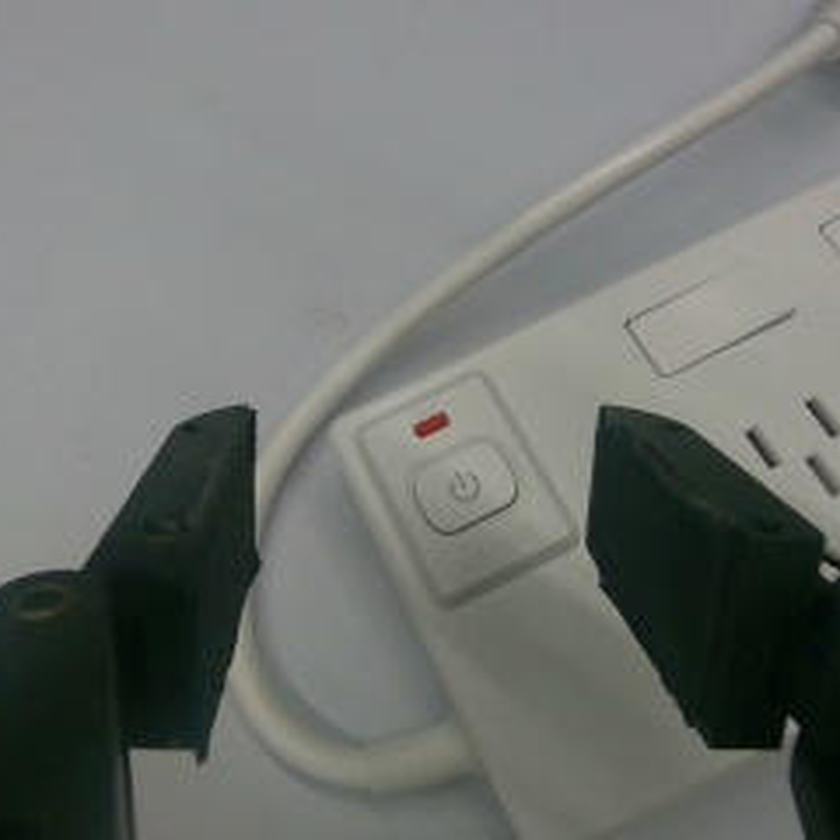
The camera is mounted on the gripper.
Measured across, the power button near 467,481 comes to 1.7 centimeters.
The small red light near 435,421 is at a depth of 14.5 centimeters.
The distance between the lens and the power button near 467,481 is 14.0 centimeters.
